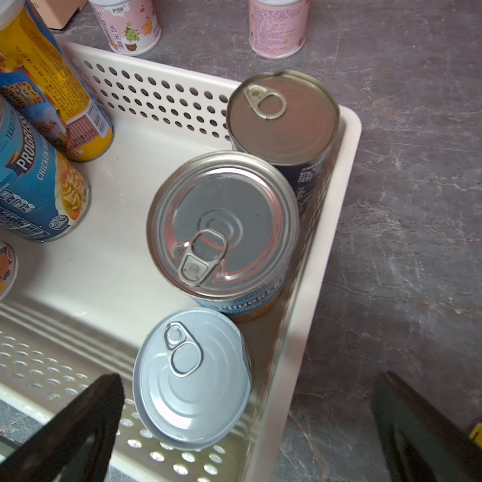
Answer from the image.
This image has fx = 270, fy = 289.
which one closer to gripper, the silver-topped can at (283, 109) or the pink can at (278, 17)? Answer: silver-topped can
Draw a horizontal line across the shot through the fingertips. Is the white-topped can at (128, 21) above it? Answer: yes
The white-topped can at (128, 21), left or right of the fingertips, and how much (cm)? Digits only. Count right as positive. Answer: -14.7
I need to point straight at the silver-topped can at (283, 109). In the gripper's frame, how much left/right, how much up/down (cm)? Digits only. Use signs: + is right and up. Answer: 2.6, 7.8
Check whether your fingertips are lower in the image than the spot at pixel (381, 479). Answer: no
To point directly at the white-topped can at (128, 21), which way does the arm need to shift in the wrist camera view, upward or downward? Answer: up
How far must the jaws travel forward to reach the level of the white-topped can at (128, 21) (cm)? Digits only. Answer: 35.1
